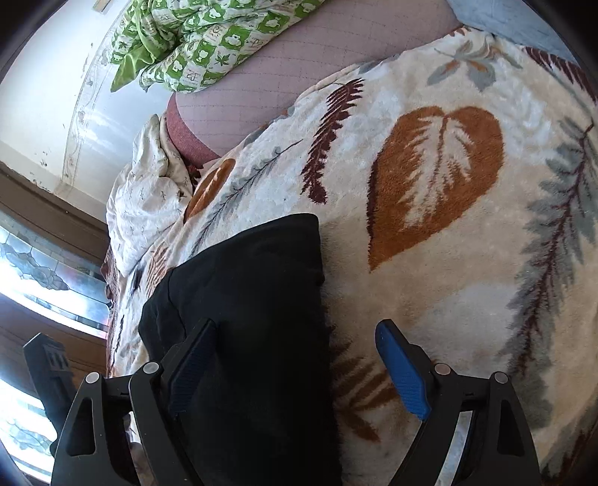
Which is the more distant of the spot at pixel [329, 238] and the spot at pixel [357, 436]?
the spot at pixel [329, 238]
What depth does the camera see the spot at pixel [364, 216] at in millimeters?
approximately 159 millimeters
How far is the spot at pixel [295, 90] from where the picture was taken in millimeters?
approximately 325 millimeters
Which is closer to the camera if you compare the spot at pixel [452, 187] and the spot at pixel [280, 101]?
the spot at pixel [452, 187]
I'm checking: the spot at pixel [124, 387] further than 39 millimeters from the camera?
yes
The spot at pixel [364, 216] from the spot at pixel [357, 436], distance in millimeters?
approximately 146 millimeters
